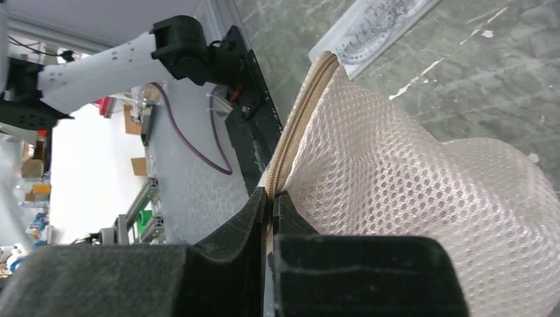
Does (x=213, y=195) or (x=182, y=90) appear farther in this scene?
(x=182, y=90)

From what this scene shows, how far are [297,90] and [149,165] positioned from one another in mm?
651

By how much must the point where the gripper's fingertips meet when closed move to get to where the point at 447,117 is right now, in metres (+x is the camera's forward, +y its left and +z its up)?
(0.116, -0.157, 0.056)

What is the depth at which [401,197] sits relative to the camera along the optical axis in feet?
0.476

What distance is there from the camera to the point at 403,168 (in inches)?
5.83

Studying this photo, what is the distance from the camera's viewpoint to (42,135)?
8.969 ft

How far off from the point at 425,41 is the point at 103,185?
303.9 centimetres

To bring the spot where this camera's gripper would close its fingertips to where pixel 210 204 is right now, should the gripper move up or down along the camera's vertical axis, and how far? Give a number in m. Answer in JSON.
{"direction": "down", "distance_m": 0.077}

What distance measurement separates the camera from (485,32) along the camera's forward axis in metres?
0.248

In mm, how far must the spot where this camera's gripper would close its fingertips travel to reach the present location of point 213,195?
447

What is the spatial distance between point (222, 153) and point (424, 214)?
450 millimetres

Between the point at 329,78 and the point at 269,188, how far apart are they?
64mm

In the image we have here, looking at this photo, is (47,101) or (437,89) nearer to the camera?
(437,89)

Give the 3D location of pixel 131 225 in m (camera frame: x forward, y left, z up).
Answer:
(0.949, 0.514, -0.228)

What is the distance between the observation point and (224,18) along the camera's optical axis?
594mm

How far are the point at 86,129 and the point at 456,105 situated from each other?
11.314 ft

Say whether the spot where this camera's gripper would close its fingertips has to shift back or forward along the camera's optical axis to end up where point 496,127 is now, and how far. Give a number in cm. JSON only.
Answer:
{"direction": "forward", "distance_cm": 8.8}

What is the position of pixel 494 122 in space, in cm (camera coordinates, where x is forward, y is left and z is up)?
(23.8, -17.5, 2.9)

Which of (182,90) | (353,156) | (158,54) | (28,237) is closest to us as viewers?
(353,156)

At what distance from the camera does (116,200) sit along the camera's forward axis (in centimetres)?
265.0

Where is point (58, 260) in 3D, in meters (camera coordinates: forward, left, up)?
(0.032, 0.026, -0.012)

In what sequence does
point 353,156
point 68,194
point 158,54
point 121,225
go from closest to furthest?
point 353,156 < point 158,54 < point 121,225 < point 68,194

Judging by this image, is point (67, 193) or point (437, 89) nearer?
point (437, 89)

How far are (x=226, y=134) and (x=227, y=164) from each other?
0.058 meters

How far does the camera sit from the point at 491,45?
24.3 centimetres

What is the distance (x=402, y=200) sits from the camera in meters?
0.145

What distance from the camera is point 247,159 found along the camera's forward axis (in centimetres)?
48.7
